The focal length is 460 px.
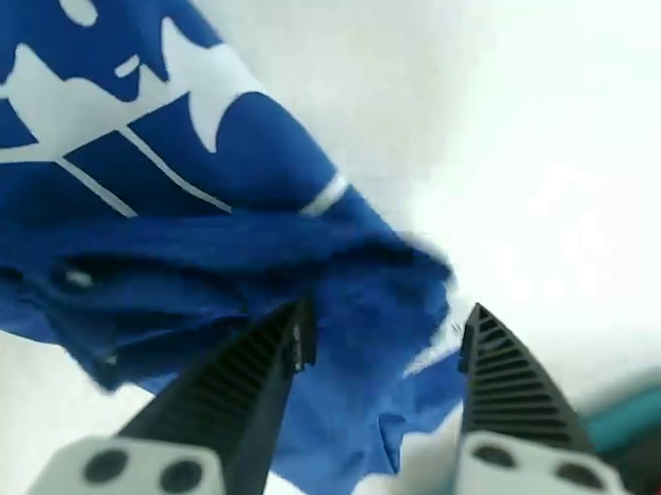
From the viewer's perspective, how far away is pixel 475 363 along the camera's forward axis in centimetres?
10.4

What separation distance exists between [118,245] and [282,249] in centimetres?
4.8

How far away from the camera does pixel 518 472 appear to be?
0.235 ft

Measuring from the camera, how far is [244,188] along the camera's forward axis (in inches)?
5.65

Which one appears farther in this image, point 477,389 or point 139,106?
point 139,106

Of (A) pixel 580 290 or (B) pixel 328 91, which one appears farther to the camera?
(A) pixel 580 290

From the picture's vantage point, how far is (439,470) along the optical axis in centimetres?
19.8

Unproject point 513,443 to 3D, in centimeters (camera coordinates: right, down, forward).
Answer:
(2.9, 3.2, 7.7)

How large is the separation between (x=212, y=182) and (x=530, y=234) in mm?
109

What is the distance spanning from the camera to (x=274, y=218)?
0.145m

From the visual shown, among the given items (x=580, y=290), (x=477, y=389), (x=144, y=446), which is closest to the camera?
(x=144, y=446)

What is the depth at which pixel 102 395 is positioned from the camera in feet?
0.582

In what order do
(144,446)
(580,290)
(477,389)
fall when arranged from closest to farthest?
(144,446)
(477,389)
(580,290)

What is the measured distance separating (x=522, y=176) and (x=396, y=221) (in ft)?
0.145

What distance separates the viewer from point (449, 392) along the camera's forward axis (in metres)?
0.170

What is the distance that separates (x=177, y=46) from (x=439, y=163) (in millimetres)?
85

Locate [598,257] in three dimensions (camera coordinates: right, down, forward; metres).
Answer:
(0.092, 0.003, 0.167)

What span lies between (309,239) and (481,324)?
58 millimetres

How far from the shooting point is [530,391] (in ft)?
0.310

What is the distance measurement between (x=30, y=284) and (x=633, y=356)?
212 millimetres

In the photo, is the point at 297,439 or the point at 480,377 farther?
the point at 297,439

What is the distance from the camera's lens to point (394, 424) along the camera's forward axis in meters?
0.173

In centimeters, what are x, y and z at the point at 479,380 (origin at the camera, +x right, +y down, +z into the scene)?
(2.9, 2.8, 9.8)
